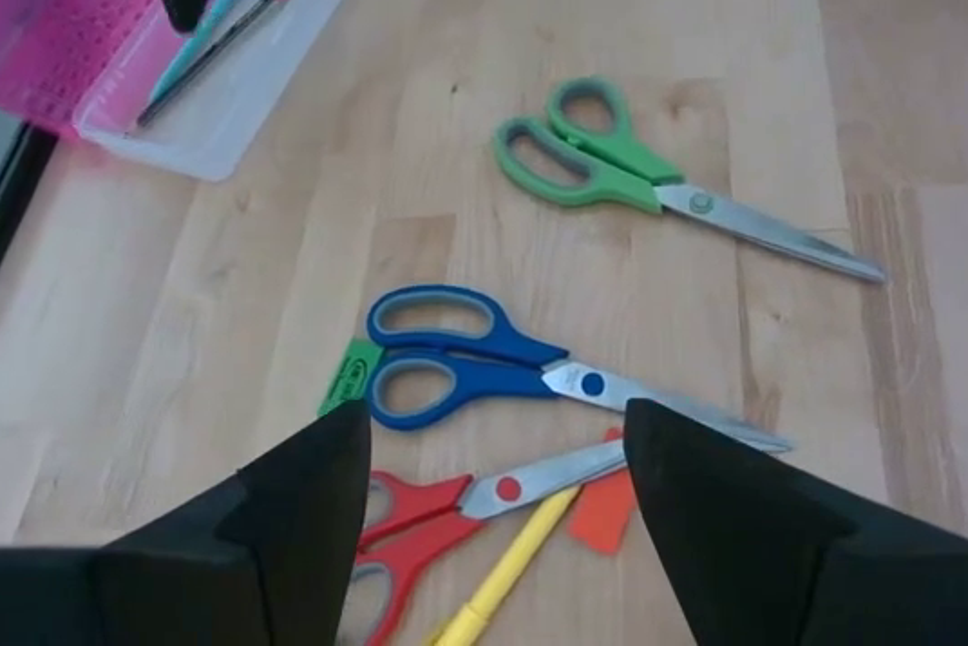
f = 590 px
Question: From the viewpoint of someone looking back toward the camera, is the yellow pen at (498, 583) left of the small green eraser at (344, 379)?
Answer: yes

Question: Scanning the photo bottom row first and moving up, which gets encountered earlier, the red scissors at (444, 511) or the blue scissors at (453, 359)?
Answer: the red scissors

